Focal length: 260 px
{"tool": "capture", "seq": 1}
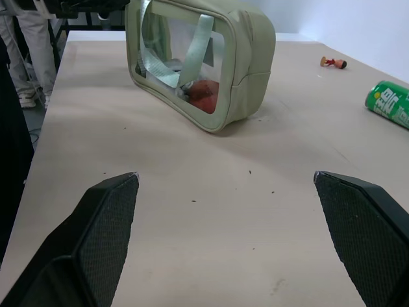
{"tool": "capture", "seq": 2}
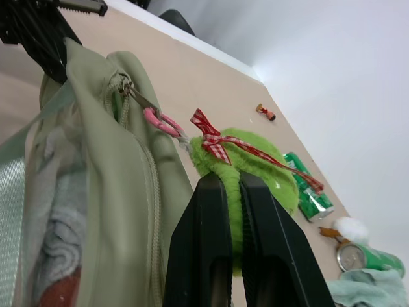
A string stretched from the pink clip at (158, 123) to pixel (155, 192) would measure 4 centimeters.
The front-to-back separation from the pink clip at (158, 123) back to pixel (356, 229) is 37 centimeters.
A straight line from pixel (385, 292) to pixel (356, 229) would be 12 centimeters long.
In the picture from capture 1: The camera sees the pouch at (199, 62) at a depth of 32 centimeters.
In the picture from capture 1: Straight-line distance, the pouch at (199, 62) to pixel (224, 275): 24 centimeters.
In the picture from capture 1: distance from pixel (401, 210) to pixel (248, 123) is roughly 34 centimeters
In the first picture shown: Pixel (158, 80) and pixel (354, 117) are 35 centimeters apart.
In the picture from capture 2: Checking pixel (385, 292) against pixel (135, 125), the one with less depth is pixel (135, 125).
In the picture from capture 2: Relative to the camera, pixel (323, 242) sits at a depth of 48 centimeters.
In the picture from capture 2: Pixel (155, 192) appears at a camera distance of 11 centimeters.
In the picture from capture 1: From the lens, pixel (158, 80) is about 42 centimeters away.
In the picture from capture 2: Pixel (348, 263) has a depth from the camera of 45 centimeters.
